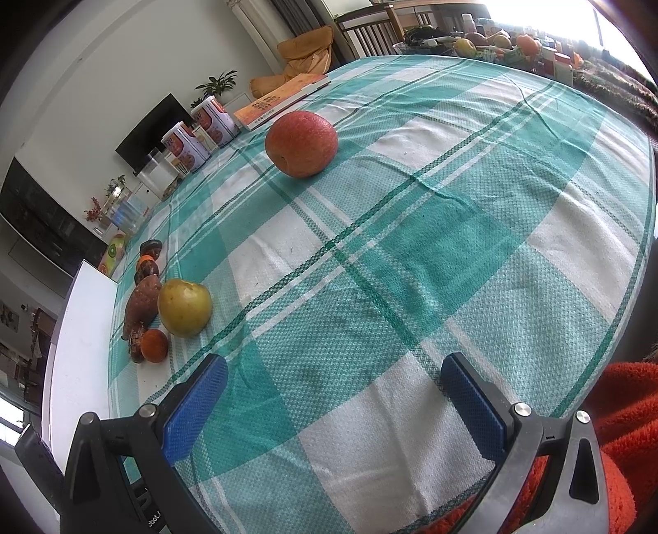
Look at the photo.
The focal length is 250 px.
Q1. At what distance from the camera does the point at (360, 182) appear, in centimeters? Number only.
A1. 20.1

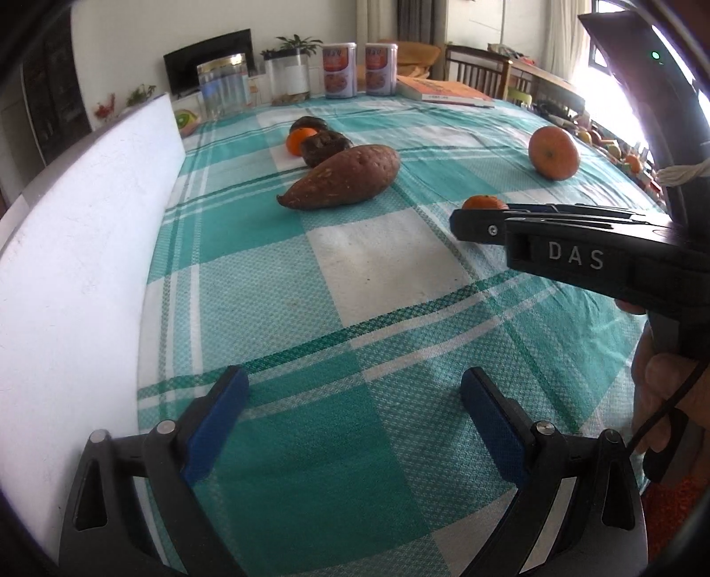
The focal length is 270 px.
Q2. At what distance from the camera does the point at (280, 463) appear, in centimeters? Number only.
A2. 9.1

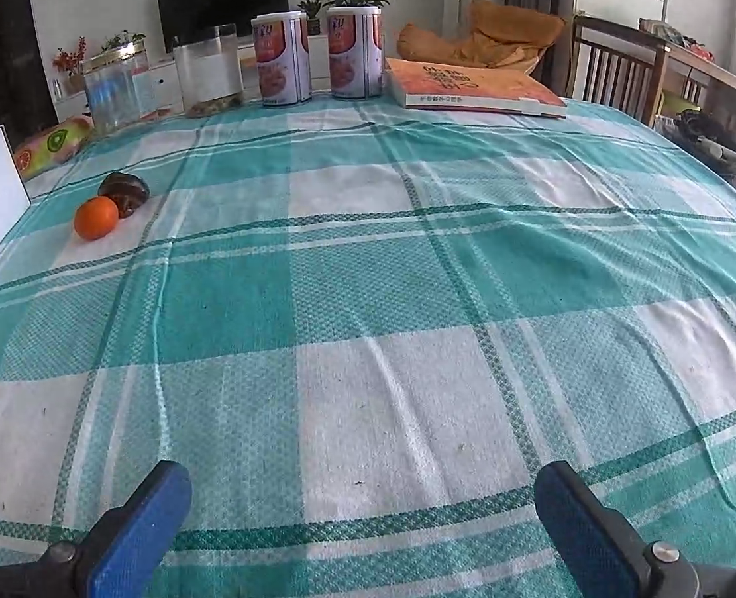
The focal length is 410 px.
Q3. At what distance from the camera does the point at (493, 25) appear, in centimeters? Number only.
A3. 183.6

